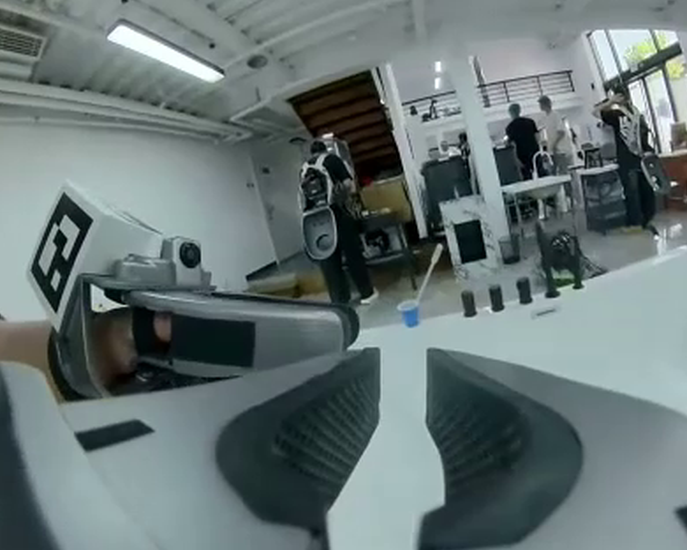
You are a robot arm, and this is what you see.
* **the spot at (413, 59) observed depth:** 2.36 metres
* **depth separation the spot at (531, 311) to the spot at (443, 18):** 1.16 metres
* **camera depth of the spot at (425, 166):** 2.96 metres
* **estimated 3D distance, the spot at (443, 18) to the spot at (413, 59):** 0.59 metres
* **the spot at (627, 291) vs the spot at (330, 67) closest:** the spot at (627, 291)
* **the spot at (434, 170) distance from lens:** 2.92 metres
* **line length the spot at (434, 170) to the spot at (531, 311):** 2.64 metres
